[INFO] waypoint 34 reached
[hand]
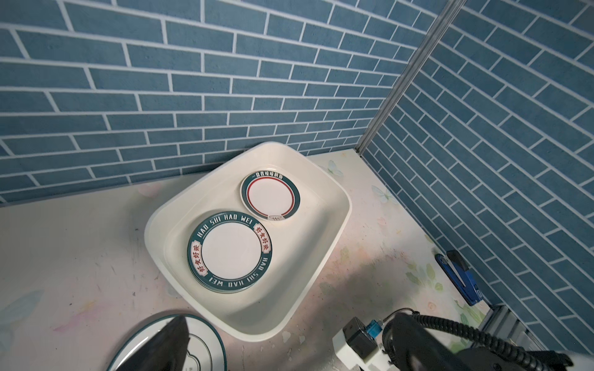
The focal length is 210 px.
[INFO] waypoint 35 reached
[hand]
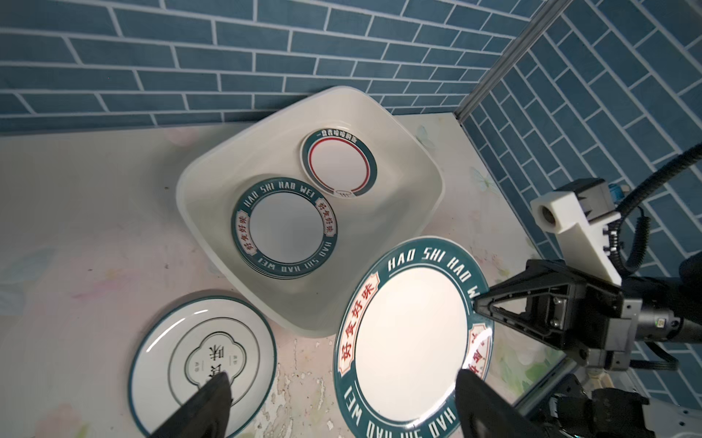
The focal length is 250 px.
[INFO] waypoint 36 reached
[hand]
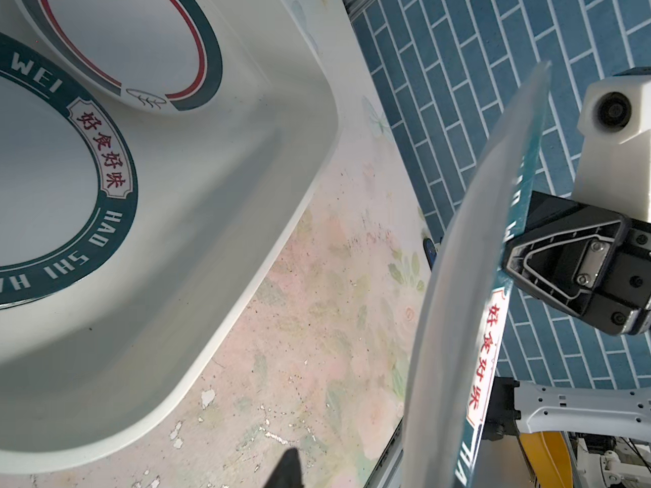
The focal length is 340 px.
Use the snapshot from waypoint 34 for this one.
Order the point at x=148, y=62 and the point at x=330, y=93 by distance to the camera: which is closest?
the point at x=148, y=62
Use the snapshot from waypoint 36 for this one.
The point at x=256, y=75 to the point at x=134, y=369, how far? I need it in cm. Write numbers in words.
thirty-six centimetres
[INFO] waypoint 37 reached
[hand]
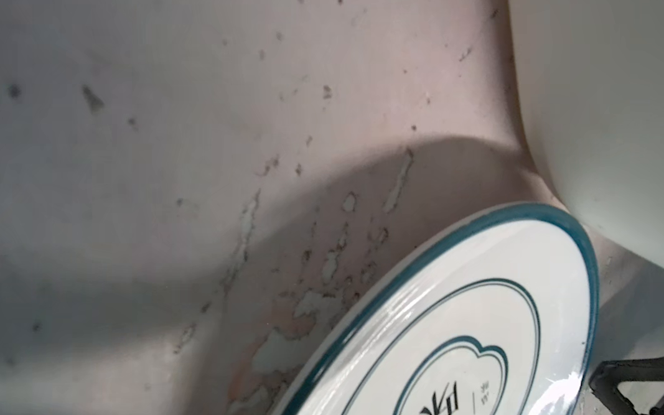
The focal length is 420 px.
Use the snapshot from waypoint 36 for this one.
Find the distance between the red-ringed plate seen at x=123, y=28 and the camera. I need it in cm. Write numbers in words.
thirty-seven centimetres
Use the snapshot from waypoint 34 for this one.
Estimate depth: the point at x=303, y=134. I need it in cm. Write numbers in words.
seventy-four centimetres
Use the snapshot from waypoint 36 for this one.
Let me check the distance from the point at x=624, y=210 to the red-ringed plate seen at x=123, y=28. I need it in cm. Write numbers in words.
forty-six centimetres
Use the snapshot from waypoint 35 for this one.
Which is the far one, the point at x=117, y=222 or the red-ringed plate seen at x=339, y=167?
the red-ringed plate seen at x=339, y=167
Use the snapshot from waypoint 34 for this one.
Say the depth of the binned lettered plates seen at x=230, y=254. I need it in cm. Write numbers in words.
forty-seven centimetres
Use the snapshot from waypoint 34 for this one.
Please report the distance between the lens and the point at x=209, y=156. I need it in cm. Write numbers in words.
sixty-one centimetres
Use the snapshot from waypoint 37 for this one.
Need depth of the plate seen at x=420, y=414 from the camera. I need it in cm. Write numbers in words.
twelve centimetres
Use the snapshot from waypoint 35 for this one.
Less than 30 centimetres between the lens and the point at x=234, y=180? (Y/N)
N
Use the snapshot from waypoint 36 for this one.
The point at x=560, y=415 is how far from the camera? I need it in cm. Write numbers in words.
forty-four centimetres
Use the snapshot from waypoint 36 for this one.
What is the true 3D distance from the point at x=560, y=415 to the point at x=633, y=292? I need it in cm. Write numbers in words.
thirty-six centimetres
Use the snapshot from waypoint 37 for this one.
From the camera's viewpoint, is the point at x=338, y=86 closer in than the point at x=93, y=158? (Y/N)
N
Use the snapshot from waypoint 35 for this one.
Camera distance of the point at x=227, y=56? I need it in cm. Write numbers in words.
forty-three centimetres
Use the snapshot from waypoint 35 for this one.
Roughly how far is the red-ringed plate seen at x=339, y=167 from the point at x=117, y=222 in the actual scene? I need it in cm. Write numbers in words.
forty-one centimetres
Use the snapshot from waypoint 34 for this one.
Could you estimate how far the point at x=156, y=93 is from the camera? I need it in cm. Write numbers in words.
forty-two centimetres
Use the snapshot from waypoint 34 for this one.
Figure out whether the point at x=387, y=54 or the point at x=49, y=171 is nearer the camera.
the point at x=49, y=171
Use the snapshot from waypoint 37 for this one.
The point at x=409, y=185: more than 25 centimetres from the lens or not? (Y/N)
N
